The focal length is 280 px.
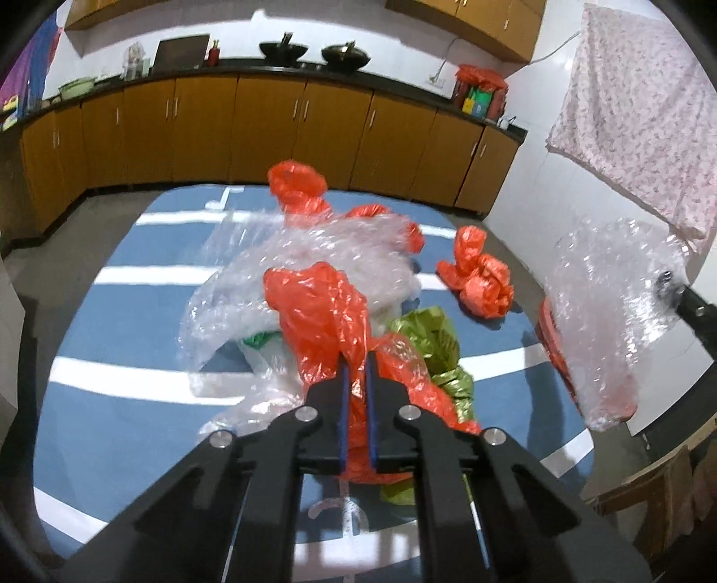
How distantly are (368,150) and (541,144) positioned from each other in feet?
4.039

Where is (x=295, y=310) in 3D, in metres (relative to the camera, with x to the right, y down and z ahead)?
(-0.028, 0.008, 0.123)

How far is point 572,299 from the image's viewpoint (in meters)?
0.189

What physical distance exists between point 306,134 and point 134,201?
1.136 meters

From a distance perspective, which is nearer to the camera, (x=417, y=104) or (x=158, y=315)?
(x=158, y=315)

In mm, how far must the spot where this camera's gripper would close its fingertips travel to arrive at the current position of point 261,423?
69

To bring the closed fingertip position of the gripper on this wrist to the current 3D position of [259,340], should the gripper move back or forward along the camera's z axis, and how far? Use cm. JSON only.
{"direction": "forward", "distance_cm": 5.7}

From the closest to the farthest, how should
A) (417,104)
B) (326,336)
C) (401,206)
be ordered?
(326,336), (401,206), (417,104)

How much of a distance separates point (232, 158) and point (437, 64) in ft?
5.621

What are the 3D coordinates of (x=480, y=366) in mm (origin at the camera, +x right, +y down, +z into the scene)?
(125, 75, 255)

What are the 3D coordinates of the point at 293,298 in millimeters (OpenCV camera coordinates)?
(-29, 3, 123)

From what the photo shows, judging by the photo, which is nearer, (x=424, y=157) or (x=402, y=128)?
(x=402, y=128)

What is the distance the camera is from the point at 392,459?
0.209 ft

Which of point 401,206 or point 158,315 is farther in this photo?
point 401,206

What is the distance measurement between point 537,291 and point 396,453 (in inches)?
70.88

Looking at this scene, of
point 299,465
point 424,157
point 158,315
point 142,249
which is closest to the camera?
point 299,465

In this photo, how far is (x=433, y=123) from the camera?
1432 mm

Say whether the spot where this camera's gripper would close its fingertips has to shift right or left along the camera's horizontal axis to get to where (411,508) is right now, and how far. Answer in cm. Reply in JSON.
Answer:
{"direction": "right", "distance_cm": 3.7}

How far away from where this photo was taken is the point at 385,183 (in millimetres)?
1687

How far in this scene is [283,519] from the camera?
0.041 metres

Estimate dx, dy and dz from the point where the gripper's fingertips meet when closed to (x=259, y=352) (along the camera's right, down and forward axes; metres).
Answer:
(-0.072, 0.009, 0.061)

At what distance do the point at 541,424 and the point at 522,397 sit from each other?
3.7 cm

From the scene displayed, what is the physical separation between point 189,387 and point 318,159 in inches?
62.07

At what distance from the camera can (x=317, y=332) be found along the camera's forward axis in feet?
0.400

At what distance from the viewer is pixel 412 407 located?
0.080 metres

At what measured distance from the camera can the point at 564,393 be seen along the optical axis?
0.244 meters

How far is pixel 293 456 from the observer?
2.38 inches
